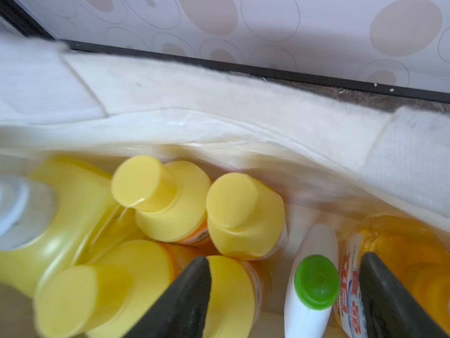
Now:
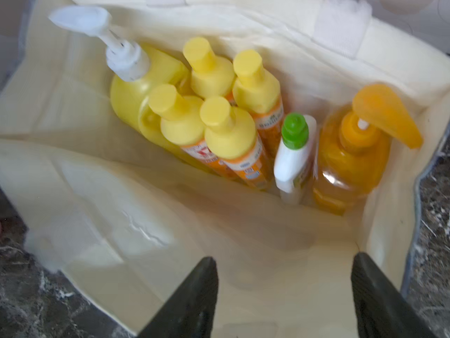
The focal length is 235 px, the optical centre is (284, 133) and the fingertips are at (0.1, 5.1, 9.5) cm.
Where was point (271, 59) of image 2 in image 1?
[268, 168]
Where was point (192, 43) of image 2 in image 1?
[128, 172]
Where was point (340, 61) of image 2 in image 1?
[414, 209]
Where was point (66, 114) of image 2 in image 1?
out of view
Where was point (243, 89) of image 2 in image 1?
[229, 234]
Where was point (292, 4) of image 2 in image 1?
[320, 121]
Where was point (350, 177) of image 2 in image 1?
out of view
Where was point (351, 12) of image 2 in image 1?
out of view
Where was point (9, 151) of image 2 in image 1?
out of view
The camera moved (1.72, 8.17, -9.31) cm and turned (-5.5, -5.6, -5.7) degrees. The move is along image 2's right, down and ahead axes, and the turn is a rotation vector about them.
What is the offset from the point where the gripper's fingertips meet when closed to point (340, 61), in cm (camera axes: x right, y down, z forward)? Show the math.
Same point in image 1: (414, 209)
Lens distortion: small
Without the rotation = (414, 209) rotated by (5.5, 5.6, 5.7) degrees = (434, 202)
Disparity in y = 202 - 61 = 141 px
Pixels from centre = 202 - 133 = 69 px
Depth = (focal length * move down - pixels from centre * move ahead) / disparity = (235 * 8.17 - 69 * (-9.31)) / 141 = (1919.95 - (-642.39)) / 141 = 2562.34 / 141 = 18.2 cm
Right of the camera ~ 4.4 cm
Down from the camera ~ -5.2 cm
Offset = (right, down, depth) - fingertips = (4.4, -5.2, 18.2) - (0.1, 5.1, 9.5) = (4.3, -10.3, 8.7) cm
Is that point where the fingertips would close? no
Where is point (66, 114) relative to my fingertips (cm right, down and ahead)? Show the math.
Same point in image 1: out of view, so can't triangulate
Estimated depth ~ 22.5 cm
Right of the camera ~ -21.0 cm
Down from the camera ~ -1.7 cm
Offset = (right, down, depth) - fingertips = (-21.0, -1.7, 22.5) - (0.1, 5.1, 9.5) = (-21.1, -6.8, 13.0) cm
Is that point where the fingertips would close? no
